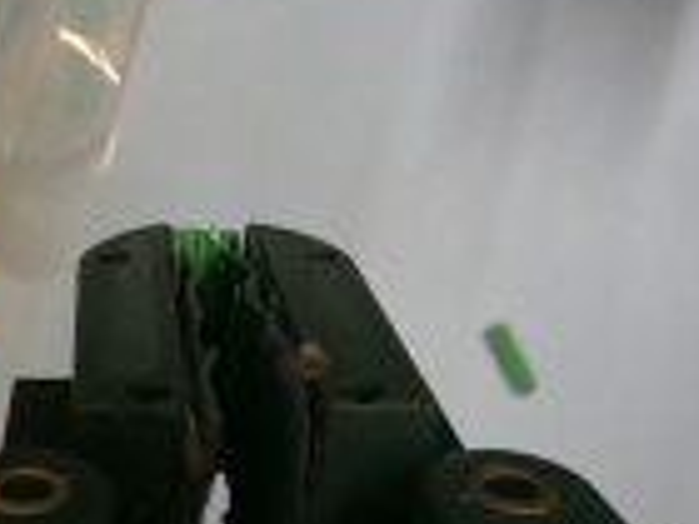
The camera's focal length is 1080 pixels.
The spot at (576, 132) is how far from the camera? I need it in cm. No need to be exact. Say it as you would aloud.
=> Forty-one centimetres
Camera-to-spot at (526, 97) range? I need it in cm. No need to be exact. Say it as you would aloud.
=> Forty-two centimetres
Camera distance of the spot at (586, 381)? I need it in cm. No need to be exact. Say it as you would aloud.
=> Forty centimetres
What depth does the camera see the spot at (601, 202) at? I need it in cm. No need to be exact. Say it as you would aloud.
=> Forty-one centimetres
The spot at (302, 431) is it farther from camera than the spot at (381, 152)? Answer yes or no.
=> No
